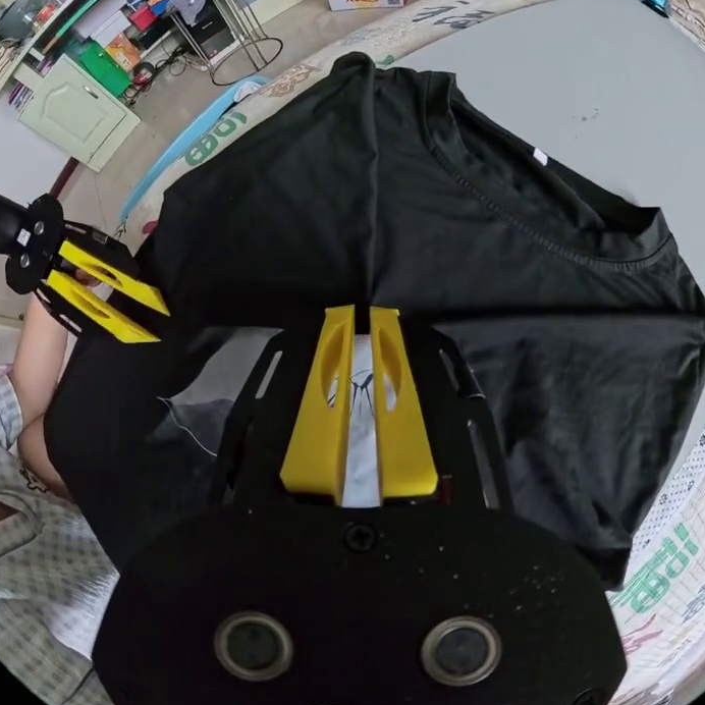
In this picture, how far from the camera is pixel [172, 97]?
148 centimetres

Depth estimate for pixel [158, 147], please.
144 centimetres

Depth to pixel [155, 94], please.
153 centimetres

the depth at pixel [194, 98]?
141 centimetres

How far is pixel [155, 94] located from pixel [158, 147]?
94 centimetres

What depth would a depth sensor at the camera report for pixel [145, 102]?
156 centimetres

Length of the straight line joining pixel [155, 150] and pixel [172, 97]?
64 centimetres

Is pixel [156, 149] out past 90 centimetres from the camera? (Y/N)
Y

